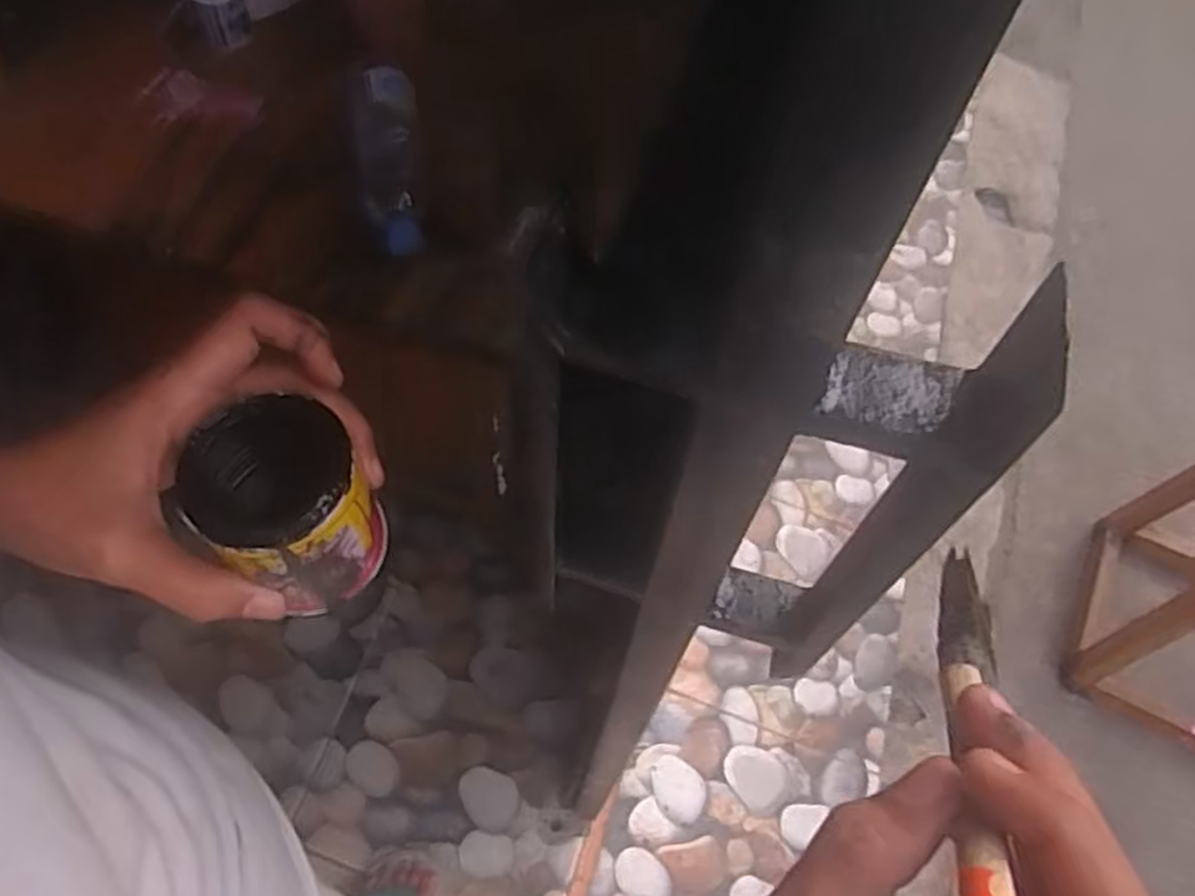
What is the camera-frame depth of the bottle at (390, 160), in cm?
84.3
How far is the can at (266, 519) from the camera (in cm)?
30.1
